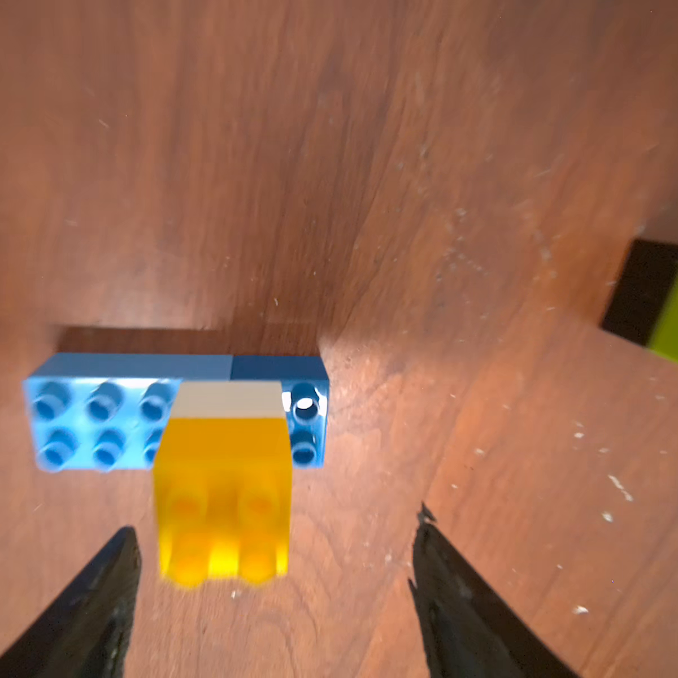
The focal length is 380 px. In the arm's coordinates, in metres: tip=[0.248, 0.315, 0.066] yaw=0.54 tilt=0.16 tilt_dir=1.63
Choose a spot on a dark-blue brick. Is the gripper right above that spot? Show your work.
Dark-blue brick: at (307, 426)
Going straight down, the gripper lands at: (289, 553)
Gap right in the image ≈ 0.008 m
Gap up in the image ≈ 0.013 m
Image right, in the arm's axes = (cos(yaw), sin(yaw)) = (cos(0.54), sin(0.54)) = (0.858, 0.514)
Image up, in the arm's axes = (-sin(yaw), cos(yaw)) = (-0.514, 0.858)
Move = gap right * image right + gap up * image up = 0.008 * (0.858, 0.514) + 0.013 * (-0.514, 0.858) = (0.000, 0.015) m
Target = tip + move = (0.248, 0.315) + (0.000, 0.015) = (0.248, 0.330) m
Distance to move = sqrt(0.000^2 + 0.015^2) = 0.015 m
Lined up (within 0.02 m)? 0.015 < 0.02, so yes
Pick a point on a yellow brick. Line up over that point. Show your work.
Yellow brick: at (226, 469)
Going straight down, the gripper lands at: (289, 553)
Gap right in the image ≈ -0.015 m
Gap up in the image ≈ 0.023 m
Image right, in the arm's axes = (cos(yaw), sin(yaw)) = (cos(0.54), sin(0.54)) = (0.858, 0.514)
Image up, in the arm's axes = (-sin(yaw), cos(yaw)) = (-0.514, 0.858)
Move = gap right * image right + gap up * image up = -0.015 * (0.858, 0.514) + 0.023 * (-0.514, 0.858) = (-0.025, 0.012) m
Target = tip + move = (0.248, 0.315) + (-0.025, 0.012) = (0.223, 0.327) m
Distance to move = sqrt((-0.025)^2 + 0.012^2) = 0.028 m
Lined up before moving (within 0.02 m)? 0.028 >= 0.02, so no
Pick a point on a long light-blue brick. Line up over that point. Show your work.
Long light-blue brick: at (101, 423)
Going straight down, the gripper lands at: (289, 553)
Gap right in the image ≈ -0.057 m
Gap up in the image ≈ 0.016 m
Image right, in the arm's axes = (cos(yaw), sin(yaw)) = (cos(0.54), sin(0.54)) = (0.858, 0.514)
Image up, in the arm's axes = (-sin(yaw), cos(yaw)) = (-0.514, 0.858)
Move = gap right * image right + gap up * image up = -0.057 * (0.858, 0.514) + 0.016 * (-0.514, 0.858) = (-0.057, -0.016) m
Target = tip + move = (0.248, 0.315) + (-0.057, -0.016) = (0.191, 0.299) m
Distance to move = sqrt((-0.057)^2 + (-0.016)^2) = 0.059 m
Lined up before moving (within 0.02 m)? 0.059 >= 0.02, so no
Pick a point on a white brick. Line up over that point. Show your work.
White brick: at (232, 400)
Going straight down, the gripper lands at: (289, 553)
Gap right in the image ≈ -0.015 m
Gap up in the image ≈ 0.027 m
Image right, in the arm's axes = (cos(yaw), sin(yaw)) = (cos(0.54), sin(0.54)) = (0.858, 0.514)
Image up, in the arm's axes = (-sin(yaw), cos(yaw)) = (-0.514, 0.858)
Move = gap right * image right + gap up * image up = -0.015 * (0.858, 0.514) + 0.027 * (-0.514, 0.858) = (-0.027, 0.015) m
Target = tip + move = (0.248, 0.315) + (-0.027, 0.015) = (0.221, 0.330) m
Distance to move = sqrt((-0.027)^2 + 0.015^2) = 0.031 m
Lined up before moving (within 0.02 m)? 0.031 >= 0.02, so no
